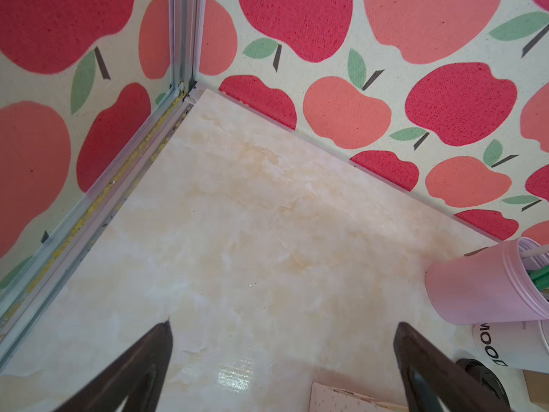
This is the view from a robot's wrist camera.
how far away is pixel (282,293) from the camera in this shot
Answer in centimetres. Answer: 34.1 centimetres.
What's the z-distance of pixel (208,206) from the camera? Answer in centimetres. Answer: 36.0 centimetres.
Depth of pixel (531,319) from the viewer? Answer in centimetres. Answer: 32.7 centimetres.
